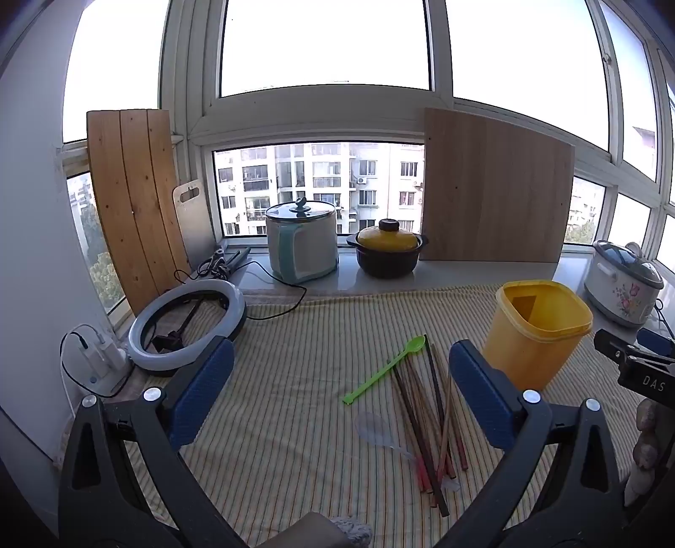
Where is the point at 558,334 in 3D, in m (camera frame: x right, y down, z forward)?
(0.237, 0.073, 0.199)

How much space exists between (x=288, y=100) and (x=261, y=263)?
1.422 feet

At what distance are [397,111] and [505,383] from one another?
0.656m

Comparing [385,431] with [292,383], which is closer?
[385,431]

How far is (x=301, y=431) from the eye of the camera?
0.877ft

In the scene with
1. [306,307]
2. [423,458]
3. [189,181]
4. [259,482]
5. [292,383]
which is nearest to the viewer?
[259,482]

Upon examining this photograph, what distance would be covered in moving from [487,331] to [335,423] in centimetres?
31.3

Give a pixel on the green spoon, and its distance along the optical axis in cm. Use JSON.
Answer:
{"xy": [382, 371], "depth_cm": 34.6}

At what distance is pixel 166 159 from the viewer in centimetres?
47.6

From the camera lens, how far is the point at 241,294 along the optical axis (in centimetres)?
45.3

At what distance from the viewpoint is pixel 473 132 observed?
0.537m

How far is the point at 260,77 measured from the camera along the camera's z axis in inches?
21.16

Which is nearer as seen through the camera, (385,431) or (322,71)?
(385,431)

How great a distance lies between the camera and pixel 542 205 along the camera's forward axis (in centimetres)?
59.4

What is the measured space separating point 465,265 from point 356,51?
0.654m

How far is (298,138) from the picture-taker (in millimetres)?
615

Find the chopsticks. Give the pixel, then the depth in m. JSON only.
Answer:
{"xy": [426, 426], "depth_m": 0.266}

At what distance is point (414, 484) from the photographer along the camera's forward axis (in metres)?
0.198

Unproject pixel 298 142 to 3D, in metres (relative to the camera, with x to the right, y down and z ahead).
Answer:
(-0.108, -0.338, 0.642)

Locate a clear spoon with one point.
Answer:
[378,430]
